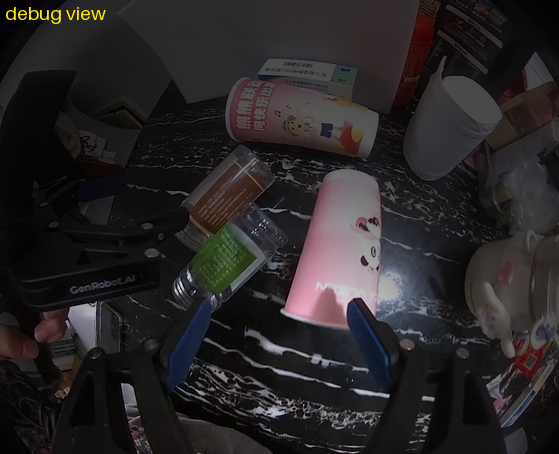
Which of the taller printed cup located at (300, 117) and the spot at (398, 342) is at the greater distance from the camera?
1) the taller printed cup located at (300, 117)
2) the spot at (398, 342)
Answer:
1
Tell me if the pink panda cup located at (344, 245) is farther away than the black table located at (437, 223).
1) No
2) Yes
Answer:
1
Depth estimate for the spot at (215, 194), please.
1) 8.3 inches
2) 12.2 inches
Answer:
1
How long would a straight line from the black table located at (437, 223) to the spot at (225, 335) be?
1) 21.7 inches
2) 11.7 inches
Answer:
2
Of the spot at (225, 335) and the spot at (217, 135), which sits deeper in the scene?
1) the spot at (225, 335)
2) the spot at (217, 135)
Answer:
2
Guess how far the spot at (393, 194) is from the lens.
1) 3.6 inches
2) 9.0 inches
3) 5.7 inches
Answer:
2
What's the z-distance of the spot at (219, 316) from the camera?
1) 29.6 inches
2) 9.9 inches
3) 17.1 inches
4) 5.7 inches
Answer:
2
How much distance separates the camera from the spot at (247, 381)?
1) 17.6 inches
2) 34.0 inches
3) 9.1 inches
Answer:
3
